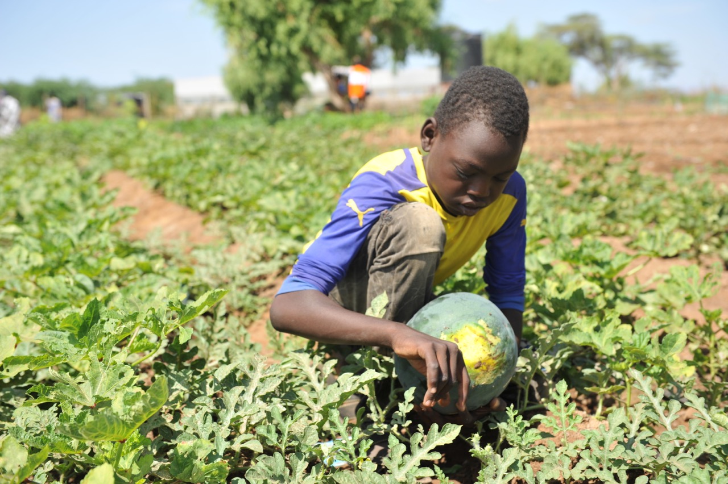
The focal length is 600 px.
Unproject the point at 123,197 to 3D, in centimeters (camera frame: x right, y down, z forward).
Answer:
(-313, -57, 780)

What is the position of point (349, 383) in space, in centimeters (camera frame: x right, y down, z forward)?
(-4, 42, 180)

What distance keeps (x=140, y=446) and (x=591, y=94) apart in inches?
1709

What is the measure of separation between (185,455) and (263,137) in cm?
824

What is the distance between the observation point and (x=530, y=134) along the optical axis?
14.3m

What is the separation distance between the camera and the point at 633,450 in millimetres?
1858

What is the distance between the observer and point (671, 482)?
164cm

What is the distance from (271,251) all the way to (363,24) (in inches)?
893

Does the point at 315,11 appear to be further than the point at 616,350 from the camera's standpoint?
Yes

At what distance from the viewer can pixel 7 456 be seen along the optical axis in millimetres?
1438

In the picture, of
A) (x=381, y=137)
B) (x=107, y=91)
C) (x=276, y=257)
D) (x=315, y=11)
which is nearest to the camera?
(x=276, y=257)

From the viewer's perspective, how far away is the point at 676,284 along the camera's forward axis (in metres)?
2.80

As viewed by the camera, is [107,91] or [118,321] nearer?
[118,321]

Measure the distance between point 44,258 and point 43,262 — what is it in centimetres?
18

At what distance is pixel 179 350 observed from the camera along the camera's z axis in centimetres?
214

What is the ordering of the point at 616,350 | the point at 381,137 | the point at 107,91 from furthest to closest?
the point at 107,91 → the point at 381,137 → the point at 616,350

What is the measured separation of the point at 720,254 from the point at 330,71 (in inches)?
963

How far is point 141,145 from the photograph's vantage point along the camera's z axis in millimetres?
10773

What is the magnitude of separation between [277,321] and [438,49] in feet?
91.5

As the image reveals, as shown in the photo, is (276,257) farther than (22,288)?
Yes

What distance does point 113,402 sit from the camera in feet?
5.33

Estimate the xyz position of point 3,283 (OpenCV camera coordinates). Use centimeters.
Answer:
(-182, 21, 302)

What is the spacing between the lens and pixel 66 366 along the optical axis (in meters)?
2.38
